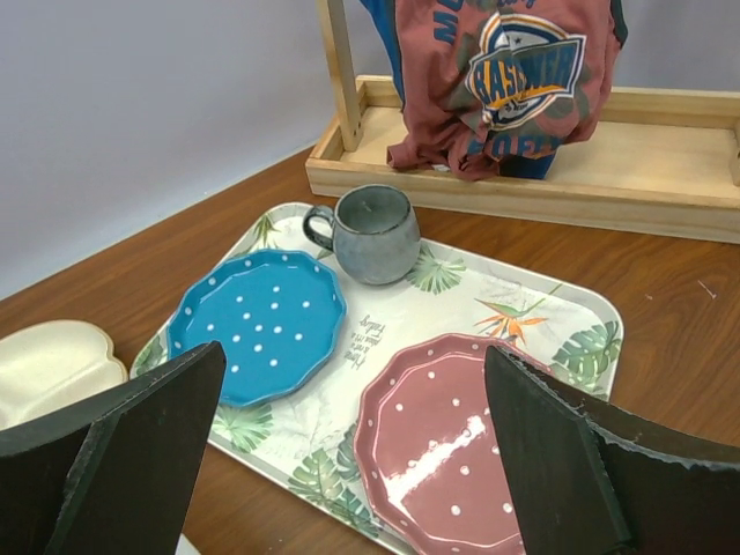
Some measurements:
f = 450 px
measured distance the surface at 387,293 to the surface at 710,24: 22.7 inches.
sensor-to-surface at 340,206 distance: 19.1 inches.
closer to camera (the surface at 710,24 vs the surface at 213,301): The surface at 213,301.
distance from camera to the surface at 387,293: 20.1 inches.
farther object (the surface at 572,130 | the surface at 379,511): The surface at 572,130.
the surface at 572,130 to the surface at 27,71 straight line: 23.5 inches.
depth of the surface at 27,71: 19.4 inches.
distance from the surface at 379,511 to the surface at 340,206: 11.7 inches.
